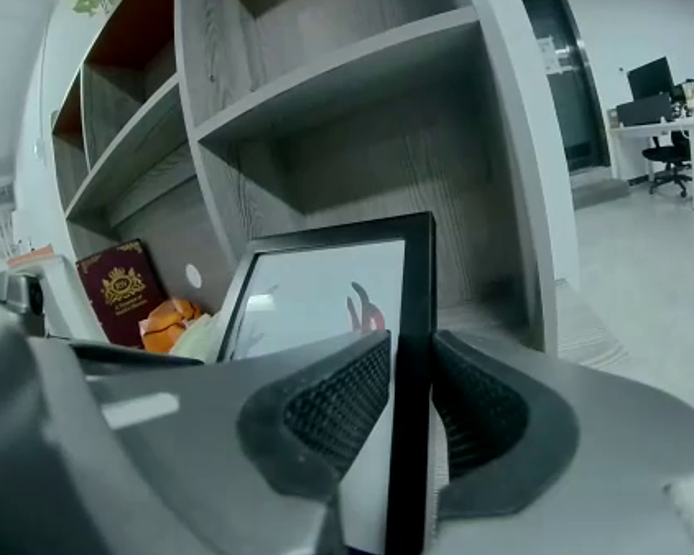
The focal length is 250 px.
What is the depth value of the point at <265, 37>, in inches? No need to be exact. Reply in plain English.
The distance from the camera to the point at <265, 37> is 9 in.
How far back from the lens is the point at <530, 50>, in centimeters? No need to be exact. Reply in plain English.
The z-distance from the camera to the point at <530, 50> is 14 cm.
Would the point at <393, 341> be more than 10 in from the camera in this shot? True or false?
False
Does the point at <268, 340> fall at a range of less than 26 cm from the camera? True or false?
True
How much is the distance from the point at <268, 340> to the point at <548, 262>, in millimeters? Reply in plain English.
distance from the point at <268, 340> to the point at <548, 262> is roughly 192 mm
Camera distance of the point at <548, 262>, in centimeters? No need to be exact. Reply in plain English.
In camera coordinates, the point at <548, 262> has a depth of 14 cm.
